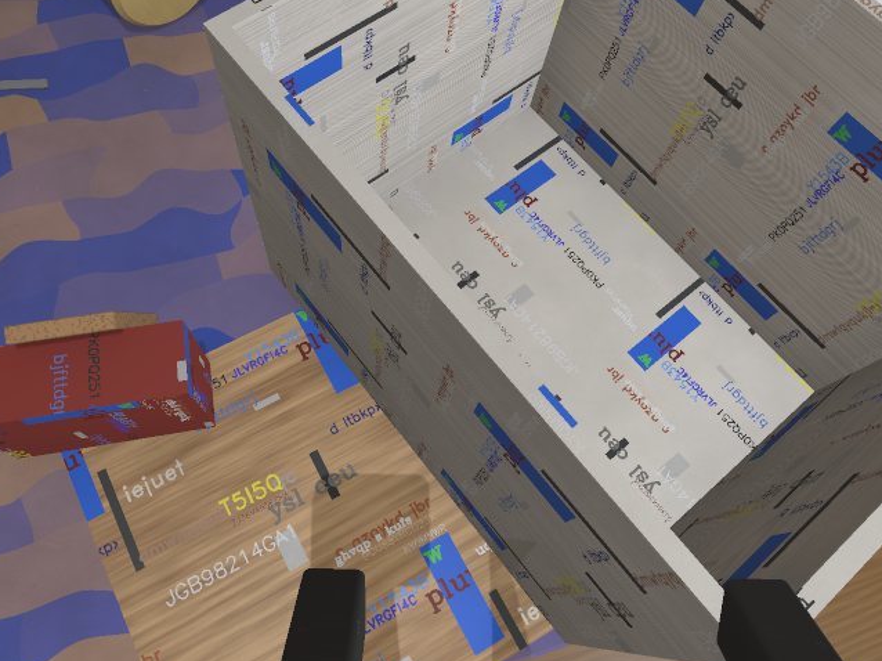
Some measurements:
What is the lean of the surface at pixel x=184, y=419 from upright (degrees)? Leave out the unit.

0

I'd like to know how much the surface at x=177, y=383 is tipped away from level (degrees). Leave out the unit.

0

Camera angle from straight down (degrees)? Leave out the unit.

21

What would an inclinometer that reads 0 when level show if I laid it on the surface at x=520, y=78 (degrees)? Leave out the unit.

90

